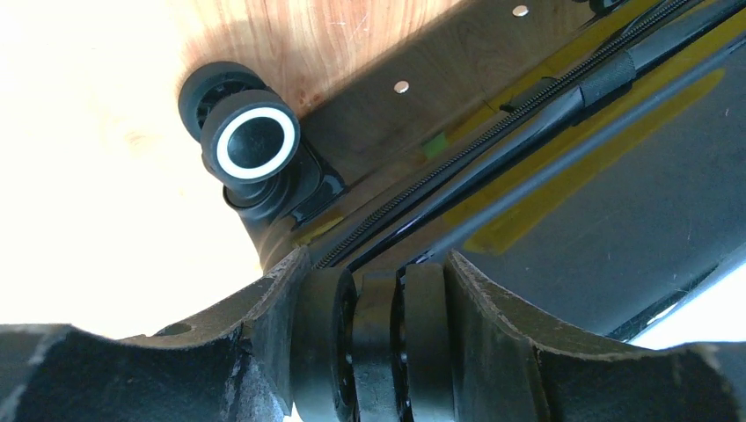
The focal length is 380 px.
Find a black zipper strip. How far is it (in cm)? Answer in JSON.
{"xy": [620, 43], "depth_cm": 19.1}
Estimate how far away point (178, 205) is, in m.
0.275
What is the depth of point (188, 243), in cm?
30.9
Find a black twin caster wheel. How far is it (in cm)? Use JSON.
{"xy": [239, 119], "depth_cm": 19.6}
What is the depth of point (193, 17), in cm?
19.3
